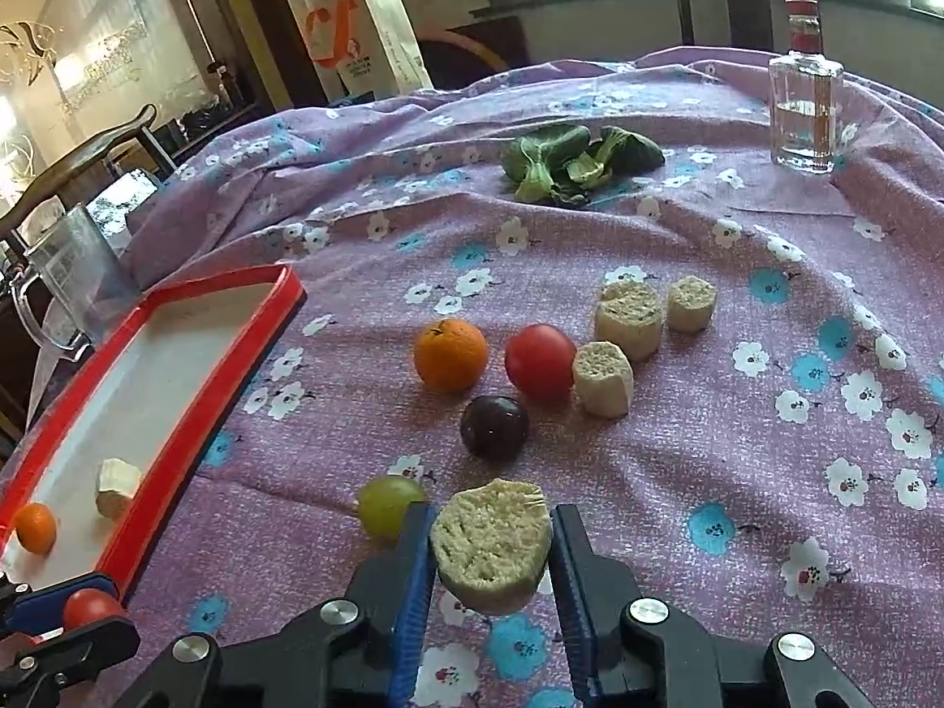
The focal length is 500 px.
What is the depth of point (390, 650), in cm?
7.4
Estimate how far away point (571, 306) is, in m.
0.27
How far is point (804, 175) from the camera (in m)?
0.30
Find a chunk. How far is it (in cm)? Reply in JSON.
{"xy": [493, 545], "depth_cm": 10.3}
